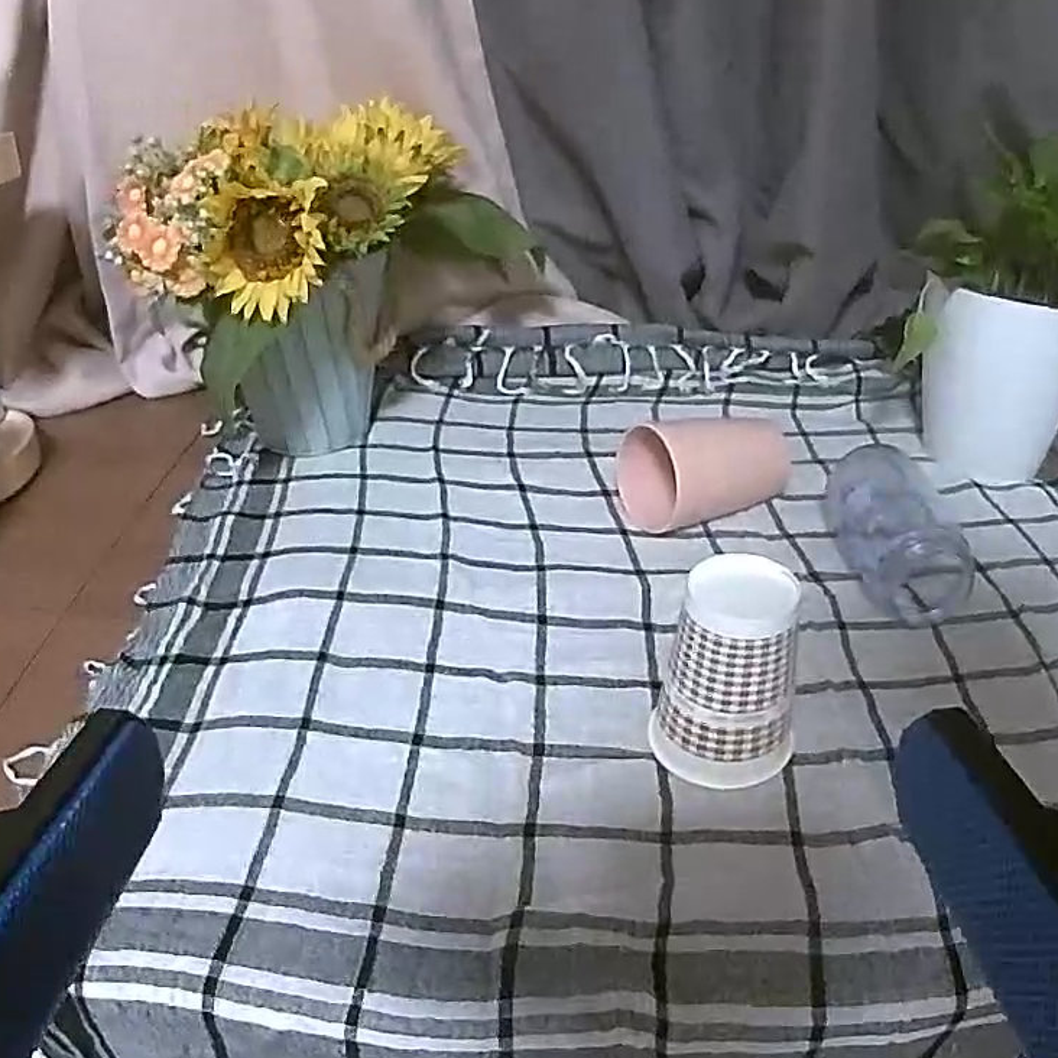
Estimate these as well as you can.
Prompt: Does nudging the white potted plant toward the left edge of the picture mean closing in on the sunflower vase sideways?
Response: yes

Prompt: If a scanner swept across the photo starting from its left edge, which would it reach first, the pink cup at (703, 471) or the white potted plant?
Response: the pink cup

Prompt: In image coordinates where x increases rightward, what sign, negative or positive, does the horizontal displacement from the checked paper cup at (729, 674) to the sunflower vase have?
Response: negative

